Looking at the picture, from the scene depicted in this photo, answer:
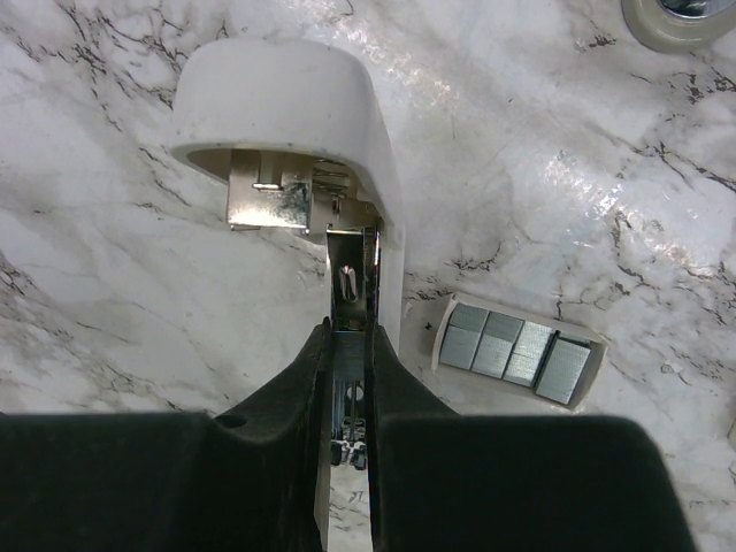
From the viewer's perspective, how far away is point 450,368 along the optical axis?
179mm

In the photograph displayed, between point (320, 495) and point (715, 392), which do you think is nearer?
point (320, 495)

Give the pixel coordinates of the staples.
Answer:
(515, 351)

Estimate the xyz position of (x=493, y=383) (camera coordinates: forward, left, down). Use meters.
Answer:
(0.180, -0.049, 0.042)

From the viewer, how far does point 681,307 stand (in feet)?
0.54

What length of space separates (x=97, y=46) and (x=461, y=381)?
19.3cm

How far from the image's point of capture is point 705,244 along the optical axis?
15.6 cm

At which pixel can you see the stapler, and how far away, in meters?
(288, 104), 0.059 meters

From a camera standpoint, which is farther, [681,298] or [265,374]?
[265,374]

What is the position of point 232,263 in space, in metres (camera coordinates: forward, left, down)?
(0.187, 0.057, -0.006)

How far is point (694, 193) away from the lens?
0.15 metres

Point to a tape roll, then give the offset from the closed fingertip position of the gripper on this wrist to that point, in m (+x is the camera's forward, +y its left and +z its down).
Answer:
[679,17], offset (-0.014, -0.099, -0.099)

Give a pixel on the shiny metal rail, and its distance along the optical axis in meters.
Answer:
(349,270), 0.134 meters

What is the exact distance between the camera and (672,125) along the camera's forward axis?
14.8cm

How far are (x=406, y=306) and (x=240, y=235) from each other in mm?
73

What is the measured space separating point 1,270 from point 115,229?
0.215 ft

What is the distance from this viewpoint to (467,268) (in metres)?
0.17

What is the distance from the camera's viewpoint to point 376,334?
135 millimetres

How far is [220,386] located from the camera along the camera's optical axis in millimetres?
204

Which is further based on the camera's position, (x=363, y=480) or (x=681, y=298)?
(x=363, y=480)

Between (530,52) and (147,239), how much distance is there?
0.16 meters
